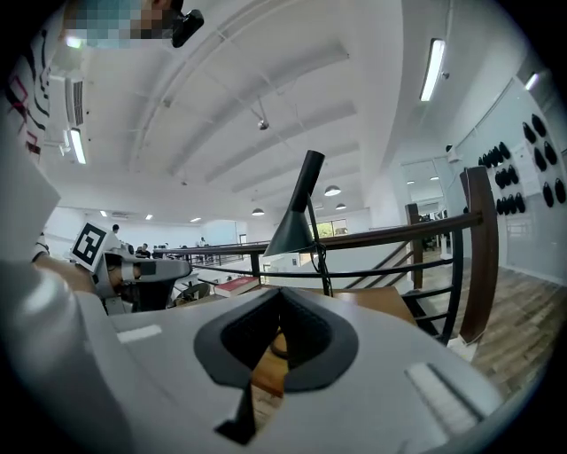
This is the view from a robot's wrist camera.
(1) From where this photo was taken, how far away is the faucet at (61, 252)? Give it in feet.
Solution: not in the image
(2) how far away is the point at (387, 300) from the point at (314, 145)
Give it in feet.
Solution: 15.5 feet
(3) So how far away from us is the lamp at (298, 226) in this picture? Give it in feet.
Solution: 1.2 feet
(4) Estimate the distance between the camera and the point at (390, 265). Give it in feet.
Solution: 5.8 feet
